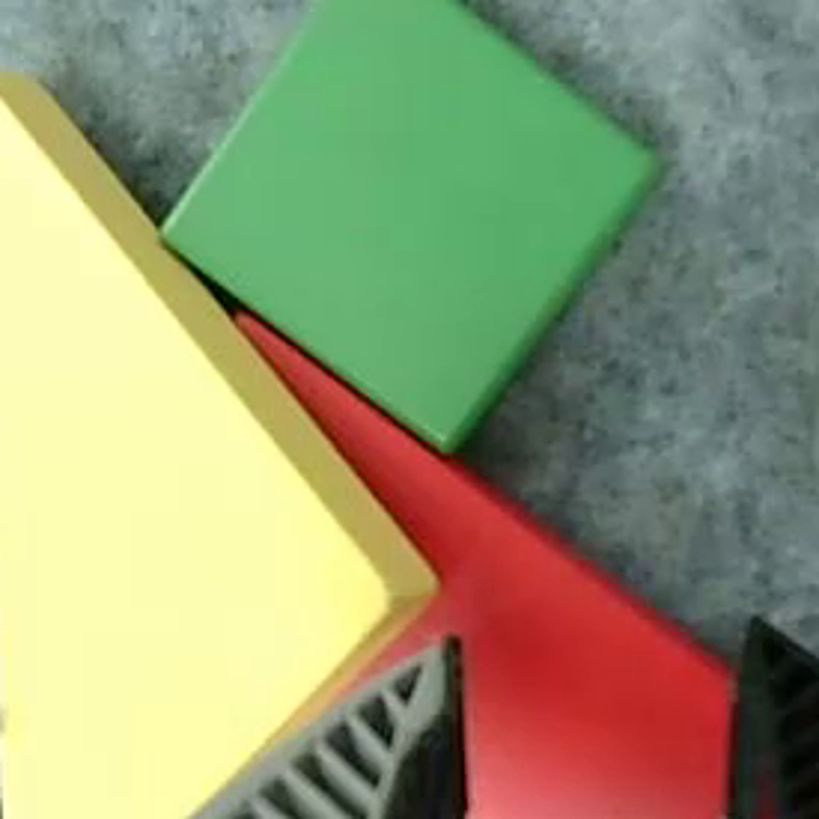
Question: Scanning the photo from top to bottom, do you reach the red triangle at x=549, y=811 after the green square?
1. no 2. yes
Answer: 2. yes

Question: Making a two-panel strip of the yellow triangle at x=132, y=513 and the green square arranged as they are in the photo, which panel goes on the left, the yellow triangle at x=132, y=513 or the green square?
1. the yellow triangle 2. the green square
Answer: 1. the yellow triangle

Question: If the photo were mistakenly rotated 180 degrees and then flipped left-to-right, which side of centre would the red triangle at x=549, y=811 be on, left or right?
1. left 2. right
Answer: 2. right

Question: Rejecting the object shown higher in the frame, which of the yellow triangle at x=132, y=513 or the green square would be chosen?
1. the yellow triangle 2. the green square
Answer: 1. the yellow triangle

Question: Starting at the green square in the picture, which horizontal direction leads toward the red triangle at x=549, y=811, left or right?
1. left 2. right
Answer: 2. right

